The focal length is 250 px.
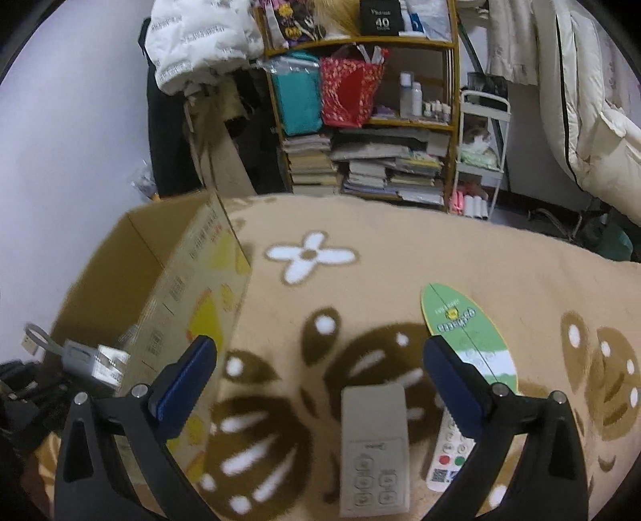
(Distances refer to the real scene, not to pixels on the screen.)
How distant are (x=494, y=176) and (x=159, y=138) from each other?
1276mm

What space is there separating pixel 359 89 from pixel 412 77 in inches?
9.86

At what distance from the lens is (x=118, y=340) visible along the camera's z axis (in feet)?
0.67

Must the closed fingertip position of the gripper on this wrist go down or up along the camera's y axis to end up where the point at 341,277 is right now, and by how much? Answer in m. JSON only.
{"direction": "up", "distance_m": 0.024}

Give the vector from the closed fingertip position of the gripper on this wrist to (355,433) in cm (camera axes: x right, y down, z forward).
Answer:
(2.4, 8.4, 1.8)

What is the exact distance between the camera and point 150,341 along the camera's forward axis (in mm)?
118

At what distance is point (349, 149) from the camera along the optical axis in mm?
908

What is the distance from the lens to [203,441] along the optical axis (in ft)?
0.49

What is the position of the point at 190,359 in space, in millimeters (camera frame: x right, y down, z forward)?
(-51, 36, 82)

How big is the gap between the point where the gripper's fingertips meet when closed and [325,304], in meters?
0.11

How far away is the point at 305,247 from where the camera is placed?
1.024ft

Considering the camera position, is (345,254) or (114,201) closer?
(345,254)

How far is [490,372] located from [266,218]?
355 mm

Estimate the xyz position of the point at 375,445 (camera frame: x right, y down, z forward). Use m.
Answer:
(0.039, 0.127, 0.138)

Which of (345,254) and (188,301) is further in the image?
(345,254)

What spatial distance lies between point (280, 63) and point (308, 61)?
0.10 metres

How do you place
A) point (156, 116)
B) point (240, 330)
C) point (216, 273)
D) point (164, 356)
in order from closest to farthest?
point (164, 356) → point (216, 273) → point (240, 330) → point (156, 116)

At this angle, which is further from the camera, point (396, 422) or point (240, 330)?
point (240, 330)

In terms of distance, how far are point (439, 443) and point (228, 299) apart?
0.22 metres

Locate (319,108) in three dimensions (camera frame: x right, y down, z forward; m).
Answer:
(-0.005, -0.560, 0.753)

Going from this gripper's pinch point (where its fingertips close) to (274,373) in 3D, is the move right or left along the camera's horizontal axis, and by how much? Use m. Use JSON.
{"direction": "left", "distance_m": 0.041}

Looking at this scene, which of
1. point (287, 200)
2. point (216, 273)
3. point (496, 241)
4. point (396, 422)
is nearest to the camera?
point (396, 422)

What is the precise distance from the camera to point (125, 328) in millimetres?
216

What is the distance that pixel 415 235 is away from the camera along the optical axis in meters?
0.31

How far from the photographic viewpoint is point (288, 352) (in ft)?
0.69

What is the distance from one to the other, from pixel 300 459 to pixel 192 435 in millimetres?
85

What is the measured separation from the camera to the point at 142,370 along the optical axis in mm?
106
